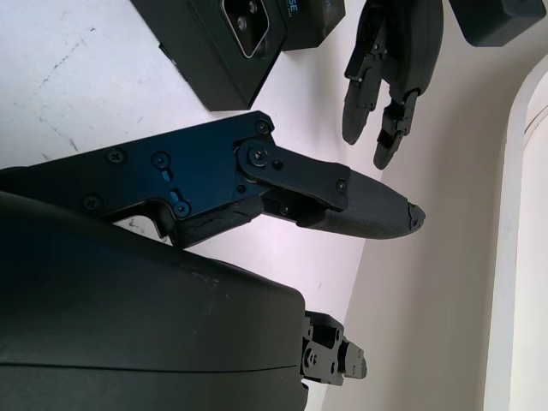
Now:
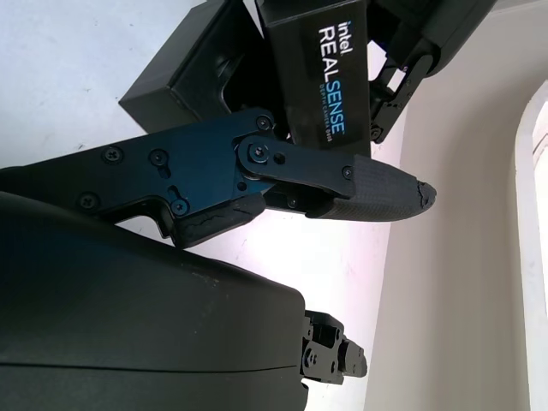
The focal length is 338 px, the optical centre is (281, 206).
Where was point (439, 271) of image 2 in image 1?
[423, 233]
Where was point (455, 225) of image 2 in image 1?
[442, 192]
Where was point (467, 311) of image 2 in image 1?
[444, 271]
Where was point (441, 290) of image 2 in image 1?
[422, 251]
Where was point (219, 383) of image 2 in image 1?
on the gripper
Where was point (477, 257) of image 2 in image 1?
[460, 222]
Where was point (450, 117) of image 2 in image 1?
[450, 86]
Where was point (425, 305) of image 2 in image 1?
[405, 263]
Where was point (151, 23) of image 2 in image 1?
out of view
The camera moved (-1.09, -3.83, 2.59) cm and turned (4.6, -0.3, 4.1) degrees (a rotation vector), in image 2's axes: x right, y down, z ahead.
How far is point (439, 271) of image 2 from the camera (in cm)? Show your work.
In image 1: (423, 233)
Lens distortion: small
Without the rotation = (423, 233) rotated by (-4.6, 0.3, -4.1) degrees = (429, 250)
Parallax in y = 250 - 271 = -21 px
Pixels from centre = 250 - 206 = 44 px
Depth = (focal length · move down - pixels from centre · move ahead) / parallax = (338 · (-3.83) - 44 · 2.59) / (-21) = (-1294.54 - 113.96) / (-21) = -1408.5 / (-21) = 67.1 cm
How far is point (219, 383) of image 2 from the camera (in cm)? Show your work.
In image 1: it moves with the camera, so can't triangulate
Estimated depth ≈ 7.2 cm
